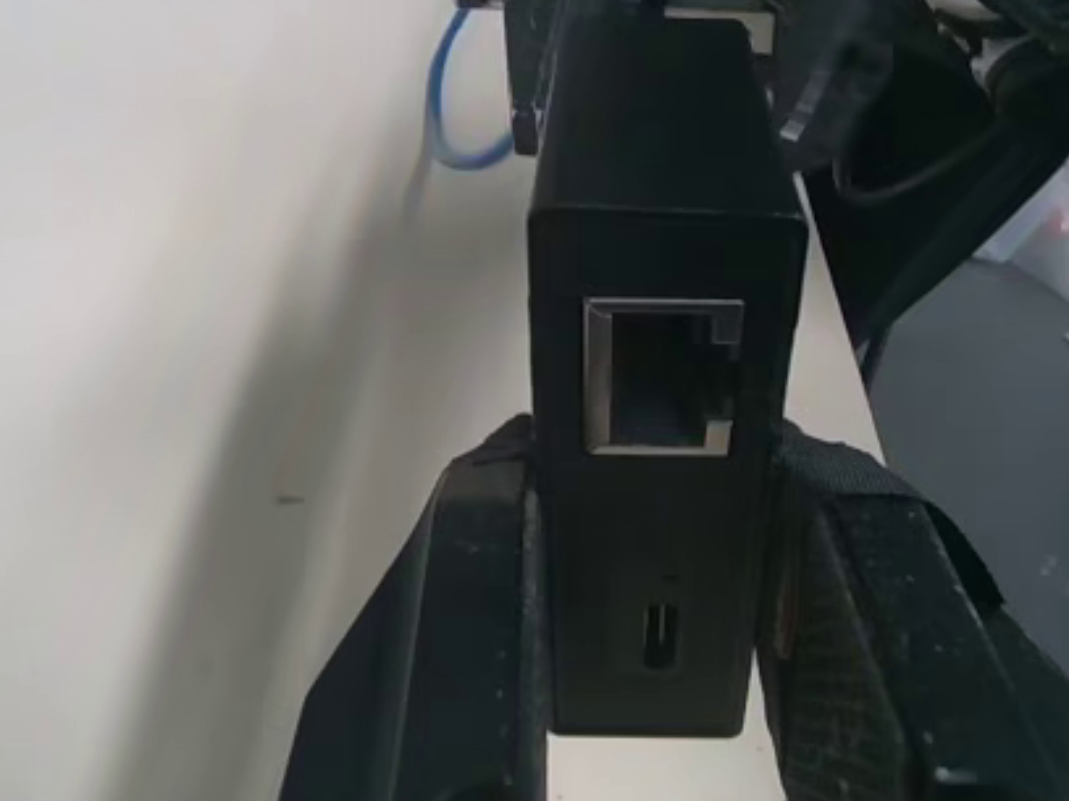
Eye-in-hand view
the small black box @ (665, 219) overall length	7.2 centimeters
